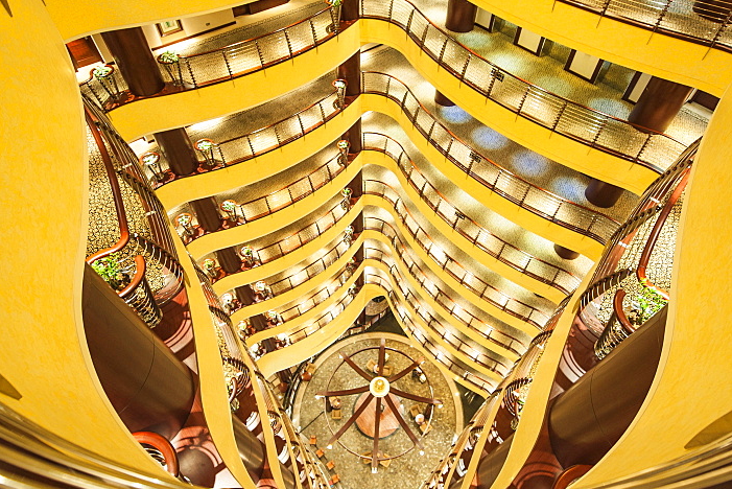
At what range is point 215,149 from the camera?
30.9 feet

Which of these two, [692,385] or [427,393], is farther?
[427,393]

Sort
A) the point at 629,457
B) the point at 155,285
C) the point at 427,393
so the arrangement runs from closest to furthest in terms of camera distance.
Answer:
the point at 629,457 < the point at 155,285 < the point at 427,393

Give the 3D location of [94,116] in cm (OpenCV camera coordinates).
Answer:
(-288, -138, 479)

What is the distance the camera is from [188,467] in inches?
188

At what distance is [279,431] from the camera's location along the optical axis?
8541mm

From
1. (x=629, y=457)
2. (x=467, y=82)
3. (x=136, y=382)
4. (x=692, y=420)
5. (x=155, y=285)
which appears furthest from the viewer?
(x=467, y=82)

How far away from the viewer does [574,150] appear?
7.37m

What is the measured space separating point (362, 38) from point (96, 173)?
21.7 feet

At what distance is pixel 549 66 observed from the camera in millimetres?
9714

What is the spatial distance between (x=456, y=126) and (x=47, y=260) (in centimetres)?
958

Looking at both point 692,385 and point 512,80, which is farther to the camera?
point 512,80

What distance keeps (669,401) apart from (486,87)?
7.25 meters

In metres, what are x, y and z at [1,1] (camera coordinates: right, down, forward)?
(-2.24, -1.50, 2.77)

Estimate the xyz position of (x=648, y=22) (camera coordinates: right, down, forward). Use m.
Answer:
(4.07, -3.18, 5.96)

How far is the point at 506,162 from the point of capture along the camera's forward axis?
9895 millimetres

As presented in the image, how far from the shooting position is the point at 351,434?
14521 millimetres

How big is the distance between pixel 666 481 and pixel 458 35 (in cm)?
1077

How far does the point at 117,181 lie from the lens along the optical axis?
5.34 m

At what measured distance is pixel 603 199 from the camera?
8.60m

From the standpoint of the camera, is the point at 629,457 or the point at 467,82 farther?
the point at 467,82

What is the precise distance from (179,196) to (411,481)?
1065 cm

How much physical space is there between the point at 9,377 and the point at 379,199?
12575 millimetres
